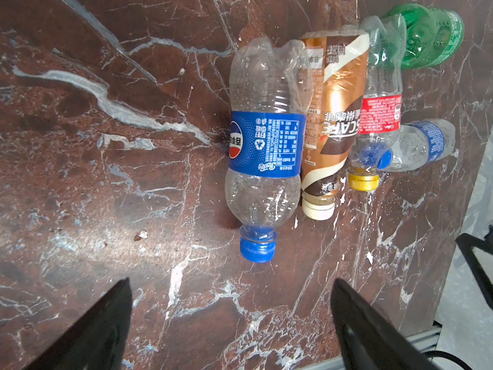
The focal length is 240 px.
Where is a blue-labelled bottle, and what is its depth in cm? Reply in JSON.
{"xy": [270, 74], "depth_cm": 15.2}
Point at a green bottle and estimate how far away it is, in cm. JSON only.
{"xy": [435, 26], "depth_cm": 24.0}
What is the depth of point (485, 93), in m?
0.518
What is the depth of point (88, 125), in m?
0.152
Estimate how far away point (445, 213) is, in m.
0.508
